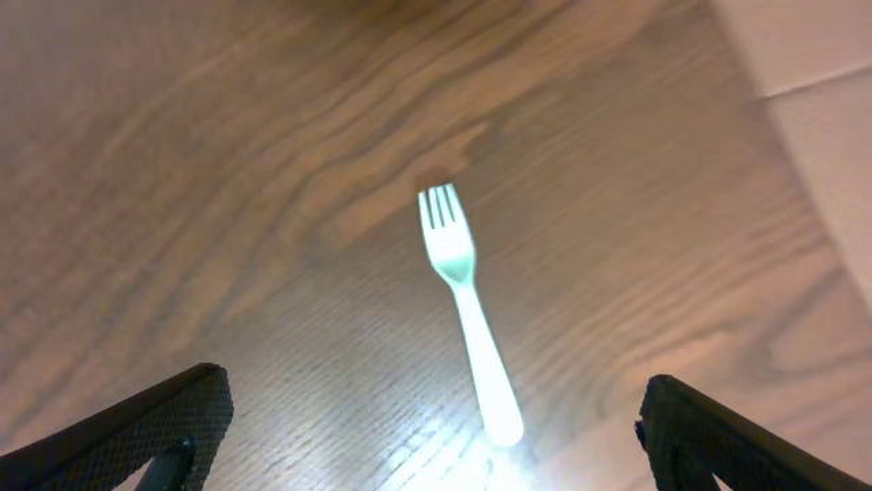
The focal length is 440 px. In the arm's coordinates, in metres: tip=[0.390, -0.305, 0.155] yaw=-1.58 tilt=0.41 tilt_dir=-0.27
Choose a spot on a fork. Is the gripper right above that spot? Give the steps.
Fork: at (450, 244)
Spot straight below the gripper: (402, 293)
Offset right in the picture ≈ 0.027 m
Offset up in the picture ≈ 0.028 m
Picture right, in the arm's axes = (cos(yaw), sin(yaw)) = (cos(-1.58), sin(-1.58)) = (-0.009, -1.000)
Picture up, in the arm's axes = (-sin(yaw), cos(yaw)) = (1.000, -0.009)
Move = offset right * picture right + offset up * picture up = 0.027 * (-0.009, -1.000) + 0.028 * (1.000, -0.009) = (0.028, -0.027) m
Target = tip + move = (0.390, -0.305) + (0.028, -0.027) = (0.418, -0.332) m
Length of the move = sqrt(0.028^2 + (-0.027)^2) = 0.039 m
Lined up (within 0.02 m)? 0.039 >= 0.02, so no
